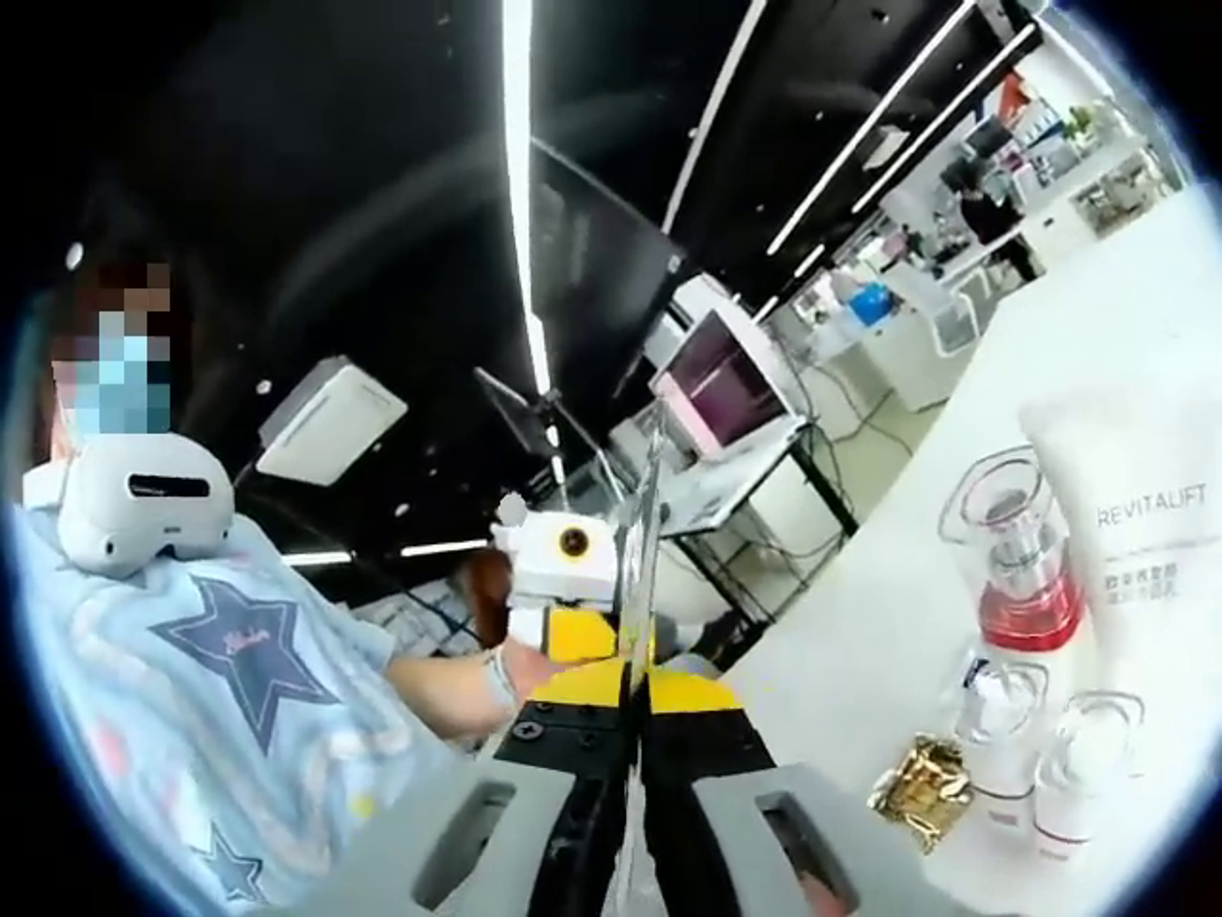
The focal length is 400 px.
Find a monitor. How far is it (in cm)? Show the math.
Position in the image: (715, 390)
Opposite edges: (681, 346), (748, 434)
Span in the image = sqrt((748 - 681)^2 + (434 - 346)^2) = 111 px
Real span: about 21.4 cm
Distance = focal length * real span / span in the image = 400 * 21.4 / 111 = 77.1 cm
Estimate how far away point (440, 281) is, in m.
2.021
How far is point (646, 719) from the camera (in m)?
0.078
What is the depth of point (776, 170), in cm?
301.6
